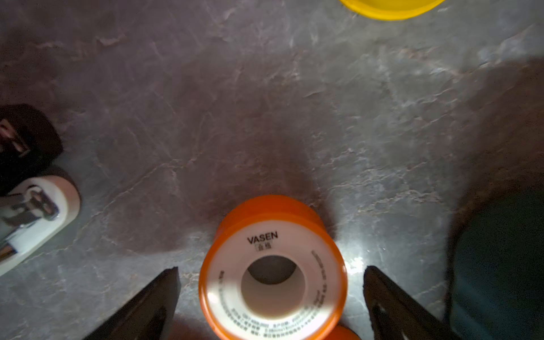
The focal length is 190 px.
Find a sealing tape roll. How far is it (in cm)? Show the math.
Pixel: (293, 309)
Edges: (201, 267), (344, 267)
Size in the image = 344 - 201 = 143 px
Actual size ≈ 6.8 cm
Depth = focal length · actual size / size in the image = 190 · 6.8 / 143 = 9.0 cm
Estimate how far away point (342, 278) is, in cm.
9.2
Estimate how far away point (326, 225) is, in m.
0.113
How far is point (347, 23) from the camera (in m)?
0.098
